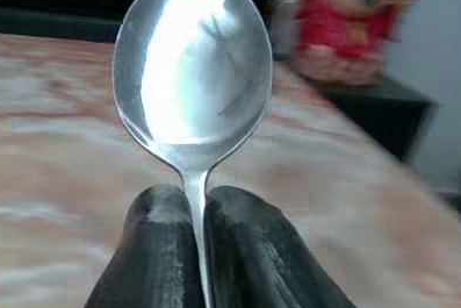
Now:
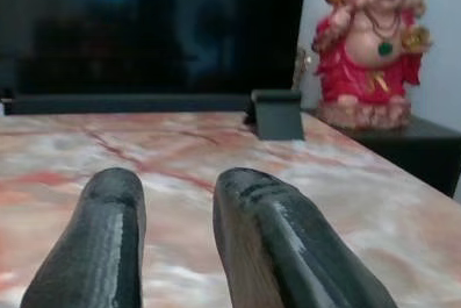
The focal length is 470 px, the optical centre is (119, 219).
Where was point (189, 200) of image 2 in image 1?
[128, 157]
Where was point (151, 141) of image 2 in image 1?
[100, 77]
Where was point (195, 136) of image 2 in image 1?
hidden
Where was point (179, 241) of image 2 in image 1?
[106, 210]
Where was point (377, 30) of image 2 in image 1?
out of view
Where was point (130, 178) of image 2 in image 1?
on the gripper
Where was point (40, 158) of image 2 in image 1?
out of view
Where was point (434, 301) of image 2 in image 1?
out of view
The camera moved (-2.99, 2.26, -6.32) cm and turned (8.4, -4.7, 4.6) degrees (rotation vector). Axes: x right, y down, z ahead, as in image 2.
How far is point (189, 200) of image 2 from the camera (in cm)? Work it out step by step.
Match in image 1: (128, 157)
Lens distortion: small
With the camera's turn undone = (128, 157) rotated by (-8.4, 4.7, -4.6) degrees = (164, 224)
Shift in x = 164 - 189 = -25 px
Pixels from centre = 164 - 119 = 45 px
Depth = (focal length * move right - pixels from centre * move ahead) / shift = (470 * (-2.99) - 45 * (-6.32)) / (-25) = (-1405.3 - (-284.4)) / (-25) = -1120.9 / (-25) = 44.8 cm
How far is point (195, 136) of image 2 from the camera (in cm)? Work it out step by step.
Match in image 1: hidden, so can't triangulate
Depth: about 69.0 cm
